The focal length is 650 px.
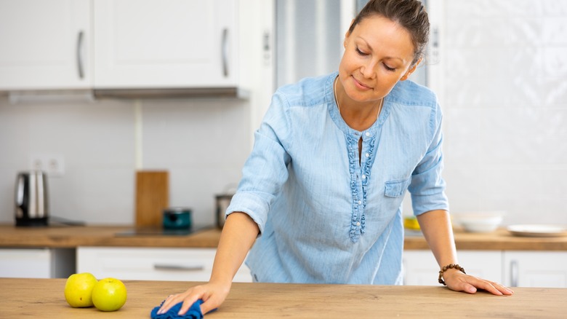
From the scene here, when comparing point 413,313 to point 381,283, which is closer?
point 413,313

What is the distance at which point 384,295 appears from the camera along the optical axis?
4.70ft

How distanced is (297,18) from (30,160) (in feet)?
5.04

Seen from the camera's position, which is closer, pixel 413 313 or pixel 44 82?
pixel 413 313

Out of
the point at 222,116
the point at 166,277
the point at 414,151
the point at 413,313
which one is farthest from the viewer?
the point at 222,116

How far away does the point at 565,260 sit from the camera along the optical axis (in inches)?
99.0

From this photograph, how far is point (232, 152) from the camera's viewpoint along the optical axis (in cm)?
318

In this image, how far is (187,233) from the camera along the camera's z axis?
2762 mm

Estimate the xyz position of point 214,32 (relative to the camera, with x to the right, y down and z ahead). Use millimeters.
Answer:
(-296, -546, 2812)

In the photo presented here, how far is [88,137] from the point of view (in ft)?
10.8

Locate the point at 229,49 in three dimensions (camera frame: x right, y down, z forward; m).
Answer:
(-0.23, -0.47, 2.79)

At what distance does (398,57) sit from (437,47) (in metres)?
1.57

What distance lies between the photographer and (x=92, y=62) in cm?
289

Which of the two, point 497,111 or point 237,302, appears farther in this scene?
point 497,111

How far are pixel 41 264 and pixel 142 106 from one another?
93 centimetres

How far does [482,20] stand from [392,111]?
162 centimetres

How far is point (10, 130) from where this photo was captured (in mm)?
3342

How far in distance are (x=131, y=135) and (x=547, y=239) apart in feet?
6.45

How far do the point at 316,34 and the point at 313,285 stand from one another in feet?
5.61

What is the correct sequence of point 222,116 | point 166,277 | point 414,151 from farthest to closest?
point 222,116 → point 166,277 → point 414,151

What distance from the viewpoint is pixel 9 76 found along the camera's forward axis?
9.70 feet

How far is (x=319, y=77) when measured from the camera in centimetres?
167

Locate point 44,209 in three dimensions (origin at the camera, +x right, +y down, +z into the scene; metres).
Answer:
(-1.13, 0.24, 3.09)
